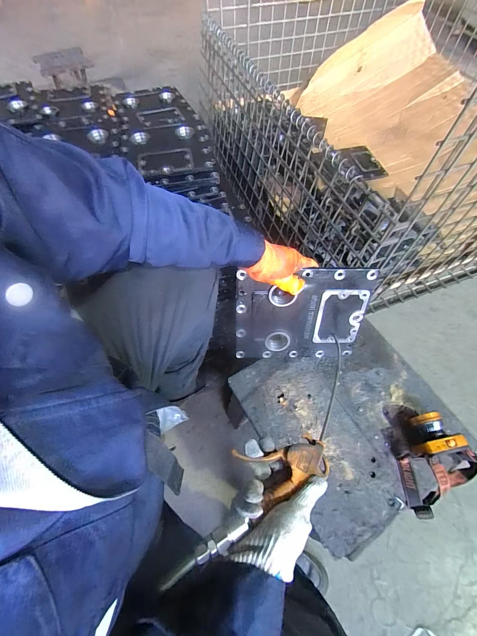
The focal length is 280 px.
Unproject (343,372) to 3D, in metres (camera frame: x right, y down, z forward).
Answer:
(0.224, 0.117, 0.606)

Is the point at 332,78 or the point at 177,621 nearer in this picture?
the point at 177,621

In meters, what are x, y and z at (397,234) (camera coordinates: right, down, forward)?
(0.333, -0.174, 0.596)

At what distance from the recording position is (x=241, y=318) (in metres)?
0.557

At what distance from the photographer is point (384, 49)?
126.1 cm

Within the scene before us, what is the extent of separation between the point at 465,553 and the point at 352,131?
1.537 meters

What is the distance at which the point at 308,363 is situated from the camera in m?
0.616

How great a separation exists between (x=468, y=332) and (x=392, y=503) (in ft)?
2.560

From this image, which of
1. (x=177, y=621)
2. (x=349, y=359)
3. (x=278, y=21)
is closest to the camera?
(x=177, y=621)

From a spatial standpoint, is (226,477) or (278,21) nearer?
(226,477)

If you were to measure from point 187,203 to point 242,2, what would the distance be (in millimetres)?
1347

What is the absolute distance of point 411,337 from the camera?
99.3cm

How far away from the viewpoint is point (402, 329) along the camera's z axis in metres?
1.004

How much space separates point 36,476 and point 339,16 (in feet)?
5.890

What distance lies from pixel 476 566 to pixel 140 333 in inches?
37.69

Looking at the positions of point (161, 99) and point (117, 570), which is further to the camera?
point (161, 99)

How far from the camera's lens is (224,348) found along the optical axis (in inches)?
30.52

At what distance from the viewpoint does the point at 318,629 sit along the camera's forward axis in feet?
1.059

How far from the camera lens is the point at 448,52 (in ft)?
3.916

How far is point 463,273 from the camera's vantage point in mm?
912

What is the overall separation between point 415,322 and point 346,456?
0.707 meters

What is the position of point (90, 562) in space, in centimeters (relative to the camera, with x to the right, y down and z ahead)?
(-8.5, 14.1, 16.4)

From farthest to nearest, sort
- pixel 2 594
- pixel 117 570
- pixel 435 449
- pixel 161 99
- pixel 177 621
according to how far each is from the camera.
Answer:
1. pixel 161 99
2. pixel 435 449
3. pixel 177 621
4. pixel 117 570
5. pixel 2 594
